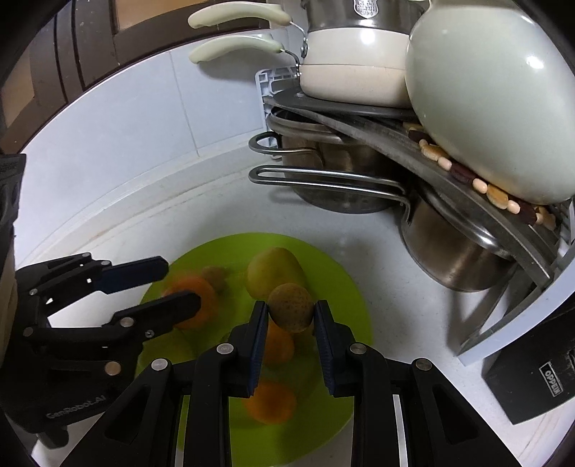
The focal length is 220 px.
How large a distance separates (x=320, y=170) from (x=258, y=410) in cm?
21.6

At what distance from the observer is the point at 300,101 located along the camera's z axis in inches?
8.23

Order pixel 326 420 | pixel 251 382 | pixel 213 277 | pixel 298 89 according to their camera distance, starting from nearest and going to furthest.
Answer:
pixel 251 382
pixel 326 420
pixel 213 277
pixel 298 89

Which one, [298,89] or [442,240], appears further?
[298,89]

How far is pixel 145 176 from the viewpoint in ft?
1.00

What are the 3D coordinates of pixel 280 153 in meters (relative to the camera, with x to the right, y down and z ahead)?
(-0.011, -0.096, 0.215)

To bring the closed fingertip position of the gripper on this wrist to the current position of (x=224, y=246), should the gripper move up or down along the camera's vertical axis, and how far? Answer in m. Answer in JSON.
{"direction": "up", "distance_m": 0.036}

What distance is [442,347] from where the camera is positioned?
149 mm

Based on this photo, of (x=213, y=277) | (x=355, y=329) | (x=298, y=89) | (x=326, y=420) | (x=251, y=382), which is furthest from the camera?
(x=298, y=89)

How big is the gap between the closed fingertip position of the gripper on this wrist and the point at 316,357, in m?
0.06

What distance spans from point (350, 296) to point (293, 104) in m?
0.20

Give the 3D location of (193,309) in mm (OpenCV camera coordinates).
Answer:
(-57, 36, 117)

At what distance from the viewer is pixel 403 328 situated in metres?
0.17

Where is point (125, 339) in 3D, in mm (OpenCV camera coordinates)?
(-72, 40, 70)

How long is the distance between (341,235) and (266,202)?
0.12 m

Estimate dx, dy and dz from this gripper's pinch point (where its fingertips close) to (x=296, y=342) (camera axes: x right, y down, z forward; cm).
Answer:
(0.3, 4.1, 3.8)

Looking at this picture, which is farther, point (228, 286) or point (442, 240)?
point (228, 286)

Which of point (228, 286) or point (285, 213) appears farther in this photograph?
point (285, 213)

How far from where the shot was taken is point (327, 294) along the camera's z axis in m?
0.18

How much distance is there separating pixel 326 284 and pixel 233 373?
13.3 cm

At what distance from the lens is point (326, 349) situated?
7.9 centimetres

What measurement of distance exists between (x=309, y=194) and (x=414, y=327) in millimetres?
194

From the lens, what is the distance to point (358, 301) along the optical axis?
0.17m

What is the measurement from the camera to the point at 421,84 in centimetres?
8.6

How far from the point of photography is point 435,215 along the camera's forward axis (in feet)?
0.53

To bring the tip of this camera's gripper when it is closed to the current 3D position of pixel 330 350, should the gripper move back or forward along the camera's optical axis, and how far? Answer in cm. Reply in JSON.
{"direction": "back", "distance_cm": 5.2}

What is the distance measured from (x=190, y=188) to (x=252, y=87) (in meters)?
0.20
